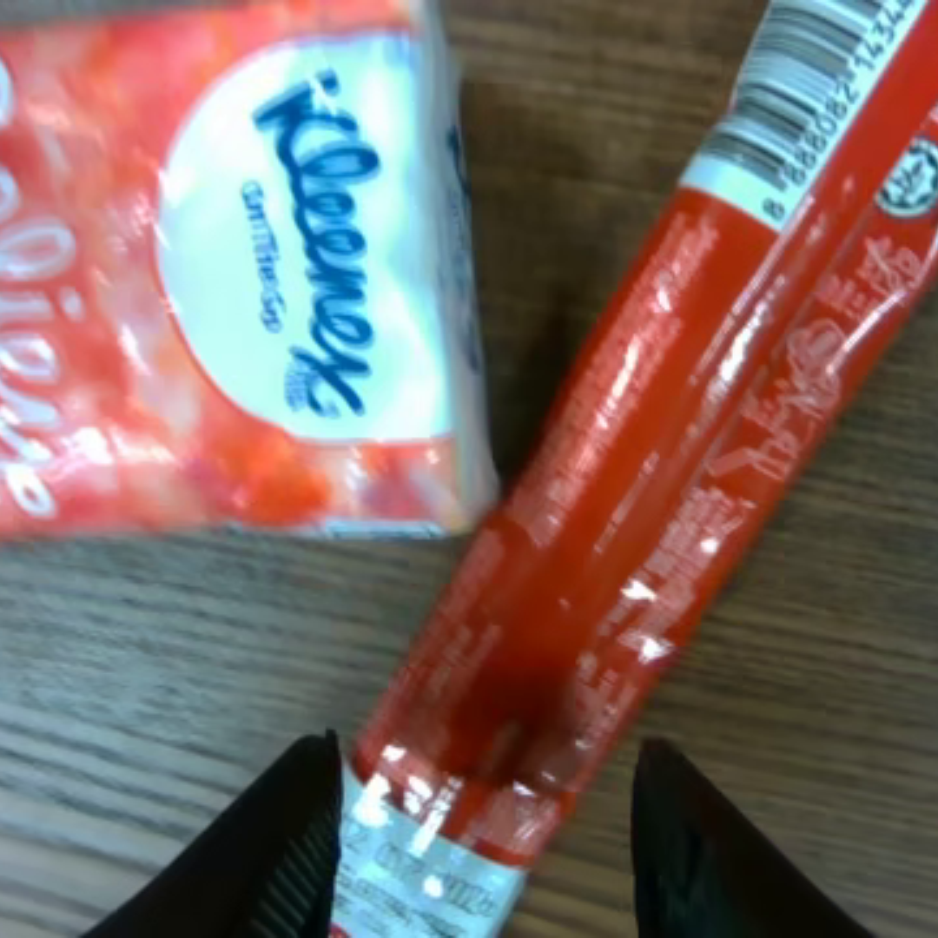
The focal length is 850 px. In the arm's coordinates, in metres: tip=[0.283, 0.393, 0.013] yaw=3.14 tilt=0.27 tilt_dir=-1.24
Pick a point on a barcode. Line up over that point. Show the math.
Barcode: pixel (824, 42)
Where the gripper would land: (489, 742)
Error right in the image ≈ 0.036 m
Error up in the image ≈ 0.080 m
Image right, in the arm's axes = (cos(yaw), sin(yaw)) = (cos(3.14), sin(3.14)) = (-1.000, 0.002)
Image up, in the arm's axes = (-sin(yaw), cos(yaw)) = (-0.002, -1.000)
Move = error right * image right + error up * image up = 0.036 * (-1.000, 0.002) + 0.080 * (-0.002, -1.000) = (-0.036, -0.080) m
Goal = tip + move = (0.283, 0.393) + (-0.036, -0.080) = (0.247, 0.313) m
Distance to move = sqrt((-0.036)^2 + (-0.080)^2) = 0.088 m
Already lined up (within 0.02 m)? 0.088 >= 0.02, so no
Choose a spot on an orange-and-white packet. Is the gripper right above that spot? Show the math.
Orange-and-white packet: pixel (905, 95)
Where the gripper would land: (489, 742)
Error right in the image ≈ 0.044 m
Error up in the image ≈ 0.074 m
Image right, in the arm's axes = (cos(yaw), sin(yaw)) = (cos(3.14), sin(3.14)) = (-1.000, 0.002)
Image up, in the arm's axes = (-sin(yaw), cos(yaw)) = (-0.002, -1.000)
Move = error right * image right + error up * image up = 0.044 * (-1.000, 0.002) + 0.074 * (-0.002, -1.000) = (-0.044, -0.074) m
Goal = tip + move = (0.283, 0.393) + (-0.044, -0.074) = (0.239, 0.319) m
Distance to move = sqrt((-0.044)^2 + (-0.074)^2) = 0.086 m
Lined up (within 0.02 m)? 0.086 >= 0.02, so no
